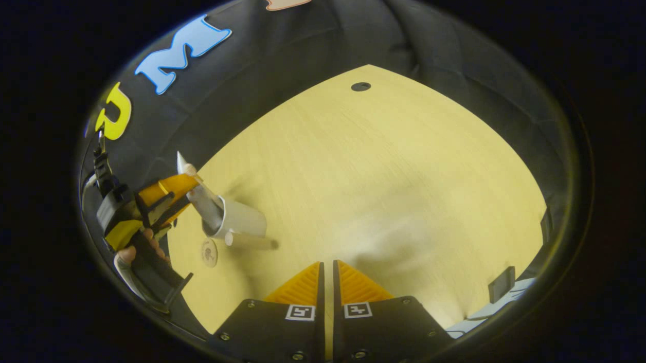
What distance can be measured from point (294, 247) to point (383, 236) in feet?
0.45

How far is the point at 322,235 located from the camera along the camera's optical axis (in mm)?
240

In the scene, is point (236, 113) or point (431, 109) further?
point (236, 113)

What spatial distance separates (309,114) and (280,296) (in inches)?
16.35

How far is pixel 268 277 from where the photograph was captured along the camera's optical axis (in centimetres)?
23.6

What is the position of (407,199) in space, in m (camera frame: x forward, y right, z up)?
(0.217, 0.120, -0.025)

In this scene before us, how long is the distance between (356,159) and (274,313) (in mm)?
265

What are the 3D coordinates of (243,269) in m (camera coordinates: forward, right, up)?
(0.263, -0.158, -0.191)

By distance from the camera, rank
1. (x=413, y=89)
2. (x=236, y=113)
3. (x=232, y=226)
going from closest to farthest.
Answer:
(x=232, y=226), (x=413, y=89), (x=236, y=113)

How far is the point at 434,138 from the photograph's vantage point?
0.24 metres

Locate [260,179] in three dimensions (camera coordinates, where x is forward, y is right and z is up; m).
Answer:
(0.348, -0.134, 0.007)

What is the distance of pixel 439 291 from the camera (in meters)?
0.14

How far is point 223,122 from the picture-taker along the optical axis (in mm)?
495

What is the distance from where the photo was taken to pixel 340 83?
0.43 m

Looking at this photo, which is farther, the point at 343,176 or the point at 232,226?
the point at 343,176

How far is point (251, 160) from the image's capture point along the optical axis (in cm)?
39.5

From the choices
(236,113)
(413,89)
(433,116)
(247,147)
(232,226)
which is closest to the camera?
(232,226)

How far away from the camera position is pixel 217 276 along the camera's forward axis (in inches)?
10.86

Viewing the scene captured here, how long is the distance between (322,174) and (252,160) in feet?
0.68

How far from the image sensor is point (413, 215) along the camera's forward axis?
0.20 m

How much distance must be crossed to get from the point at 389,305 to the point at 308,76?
63.6 centimetres

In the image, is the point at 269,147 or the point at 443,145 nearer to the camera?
the point at 443,145

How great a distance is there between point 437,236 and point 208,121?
0.71m
